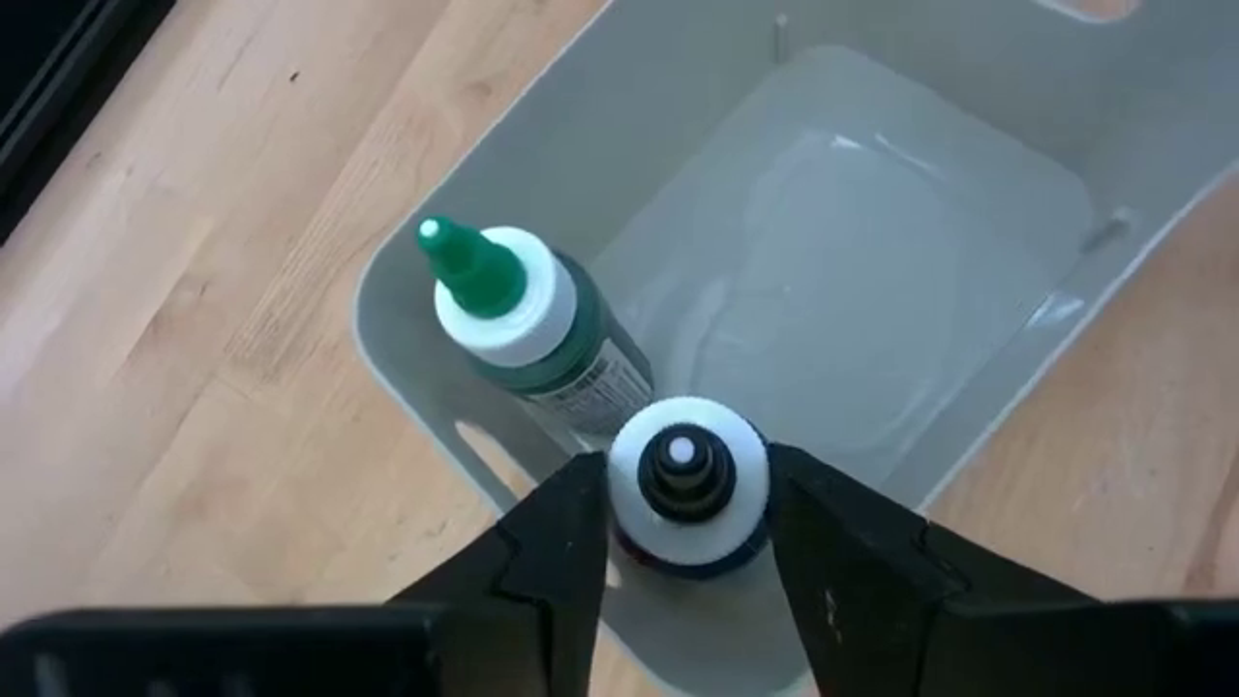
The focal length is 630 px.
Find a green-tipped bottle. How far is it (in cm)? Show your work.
Pixel: (519, 320)
Opposite edges: (477, 367), (581, 268)
Size in the image = √((581 − 477)² + (367 − 268)²) = 144 px
Real size ≈ 3.0 cm
Distance = focal length × real size ÷ size in the image = 630 × 3.0 ÷ 144 = 13.1 cm
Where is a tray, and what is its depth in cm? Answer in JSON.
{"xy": [872, 252], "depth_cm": 20.7}
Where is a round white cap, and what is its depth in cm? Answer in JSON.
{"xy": [682, 481], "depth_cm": 9.7}
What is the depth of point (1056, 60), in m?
0.193
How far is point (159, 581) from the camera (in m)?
0.240
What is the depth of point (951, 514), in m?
0.184
